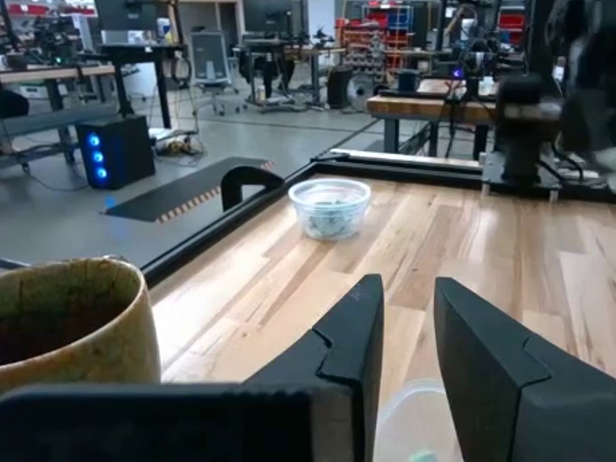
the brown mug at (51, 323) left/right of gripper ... Left.
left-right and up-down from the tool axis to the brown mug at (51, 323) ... 20.1 cm left, then 8.6 cm down.
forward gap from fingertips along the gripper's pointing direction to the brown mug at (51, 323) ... 12.0 cm.
